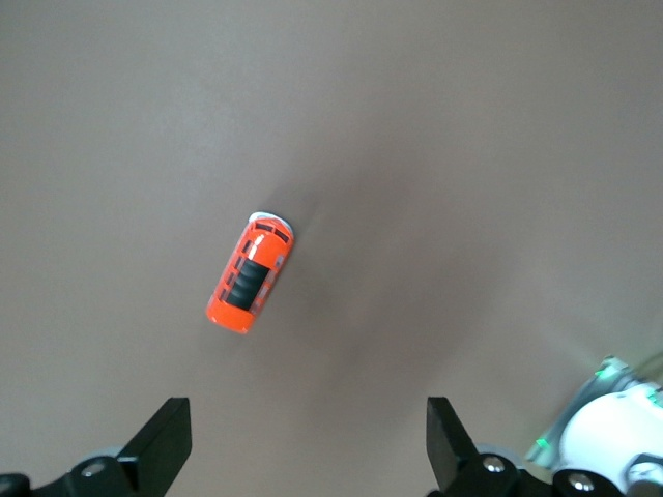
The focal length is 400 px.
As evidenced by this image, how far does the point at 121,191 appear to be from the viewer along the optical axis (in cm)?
40.4

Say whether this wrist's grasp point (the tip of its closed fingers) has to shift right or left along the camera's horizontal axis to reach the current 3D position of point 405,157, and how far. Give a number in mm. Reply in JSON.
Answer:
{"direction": "right", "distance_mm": 89}

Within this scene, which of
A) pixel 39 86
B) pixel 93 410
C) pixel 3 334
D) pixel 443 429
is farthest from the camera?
pixel 93 410

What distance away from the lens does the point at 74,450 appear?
1.511 ft

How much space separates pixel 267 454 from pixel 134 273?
0.278m

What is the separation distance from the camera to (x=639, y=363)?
57.5 cm

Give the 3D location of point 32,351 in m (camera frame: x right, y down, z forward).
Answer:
(-0.324, 0.106, 0.427)

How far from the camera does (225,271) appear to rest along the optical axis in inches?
15.96

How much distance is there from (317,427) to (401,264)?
9.19 inches

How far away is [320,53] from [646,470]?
0.612 m

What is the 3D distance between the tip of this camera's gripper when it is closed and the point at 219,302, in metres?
0.255

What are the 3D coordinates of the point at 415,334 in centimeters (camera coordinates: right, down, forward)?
(10.1, 10.2, 50.2)

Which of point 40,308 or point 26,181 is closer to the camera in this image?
point 26,181

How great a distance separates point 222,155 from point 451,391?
1.344 feet

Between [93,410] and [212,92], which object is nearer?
[212,92]

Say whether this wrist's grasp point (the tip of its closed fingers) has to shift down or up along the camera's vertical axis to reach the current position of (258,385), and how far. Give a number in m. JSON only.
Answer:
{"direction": "down", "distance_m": 0.097}

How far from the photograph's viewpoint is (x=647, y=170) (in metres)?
0.501

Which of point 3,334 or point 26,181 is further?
point 3,334

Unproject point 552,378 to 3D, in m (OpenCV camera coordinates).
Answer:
(0.303, 0.175, 0.554)

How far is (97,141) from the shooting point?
39.0 cm

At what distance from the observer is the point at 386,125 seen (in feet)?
1.424

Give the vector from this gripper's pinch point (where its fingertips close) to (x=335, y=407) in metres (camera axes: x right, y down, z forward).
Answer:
(0.011, 0.133, 0.342)

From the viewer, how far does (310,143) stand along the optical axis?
1.393 ft

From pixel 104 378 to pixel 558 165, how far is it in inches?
22.99

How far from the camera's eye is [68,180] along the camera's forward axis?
39.4 cm

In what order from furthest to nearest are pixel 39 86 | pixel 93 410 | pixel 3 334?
pixel 93 410, pixel 3 334, pixel 39 86
